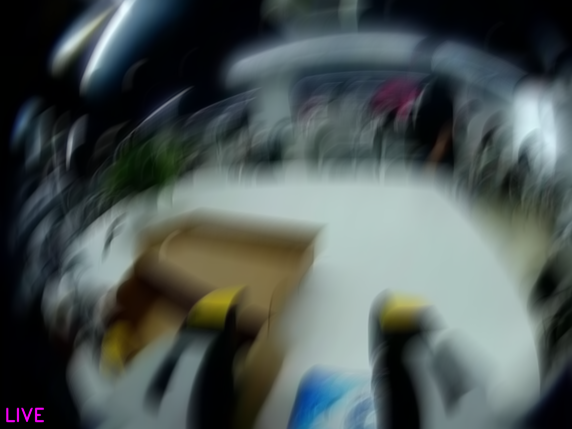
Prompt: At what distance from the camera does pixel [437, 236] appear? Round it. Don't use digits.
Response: Thirty-four centimetres

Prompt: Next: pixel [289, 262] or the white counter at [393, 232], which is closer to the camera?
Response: Pixel [289, 262]

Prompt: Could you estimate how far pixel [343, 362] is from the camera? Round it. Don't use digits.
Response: Seventeen centimetres

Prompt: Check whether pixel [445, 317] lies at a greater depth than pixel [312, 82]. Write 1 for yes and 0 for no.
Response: 0

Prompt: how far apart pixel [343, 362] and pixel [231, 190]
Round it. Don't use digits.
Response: Seventy-five centimetres

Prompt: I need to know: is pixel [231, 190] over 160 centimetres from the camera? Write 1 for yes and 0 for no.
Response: 0

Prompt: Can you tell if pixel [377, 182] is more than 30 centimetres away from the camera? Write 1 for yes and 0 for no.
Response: 1

